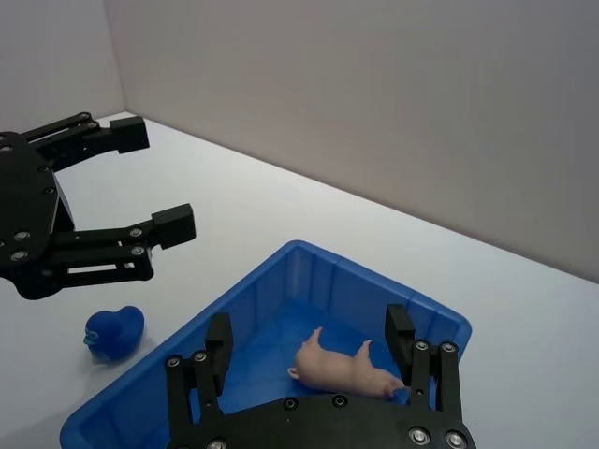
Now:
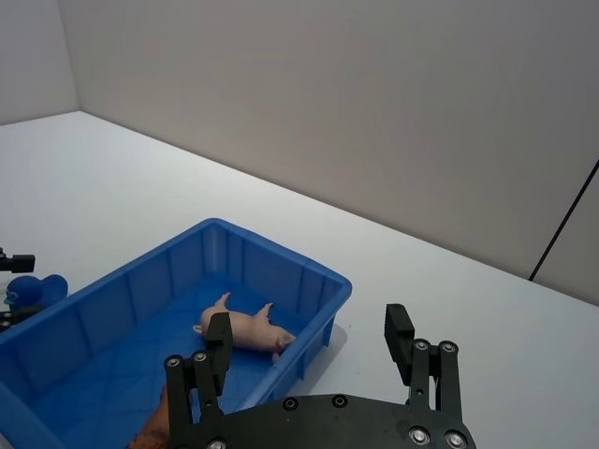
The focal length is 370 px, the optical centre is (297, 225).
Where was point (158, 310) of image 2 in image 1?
[242, 345]
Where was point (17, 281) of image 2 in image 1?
[95, 318]
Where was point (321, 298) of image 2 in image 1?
[428, 336]
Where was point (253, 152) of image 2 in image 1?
[314, 154]
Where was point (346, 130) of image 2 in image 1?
[426, 132]
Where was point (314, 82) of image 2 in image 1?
[391, 79]
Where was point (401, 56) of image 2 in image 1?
[502, 47]
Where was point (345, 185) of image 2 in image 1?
[421, 192]
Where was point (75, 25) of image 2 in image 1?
[121, 23]
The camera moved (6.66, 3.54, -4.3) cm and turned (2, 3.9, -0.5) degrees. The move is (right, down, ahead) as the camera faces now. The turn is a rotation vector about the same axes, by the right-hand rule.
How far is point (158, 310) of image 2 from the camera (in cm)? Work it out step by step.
In image 1: (242, 345)
Lens distortion: small
Without the rotation = (242, 345) rotated by (-2, -3.9, 0.5) degrees = (214, 360)
Parallax in x = 214 − 158 = 56 px
Pixels from centre = 214 − 297 = -83 px
Depth = (focal length × move right − pixels from centre × move ahead) / parallax = (370 × 6.66 − (-83) × (-4.3)) / 56 = (2464.2 − 356.9) / 56 = 2107.3 / 56 = 37.6 cm
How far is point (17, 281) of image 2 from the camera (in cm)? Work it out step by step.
In image 1: (95, 318)
Lens distortion: small
Without the rotation = (95, 318) rotated by (-2, -3.9, 0.5) degrees = (58, 334)
Parallax in y = 334 − 281 = 53 px
Pixels from centre = 334 − 225 = 109 px
Depth = (focal length × move down − pixels from centre × move ahead) / parallax = (370 × 3.54 − 109 × (-4.3)) / 53 = (1309.8 − (-468.7)) / 53 = 1778.5 / 53 = 33.6 cm
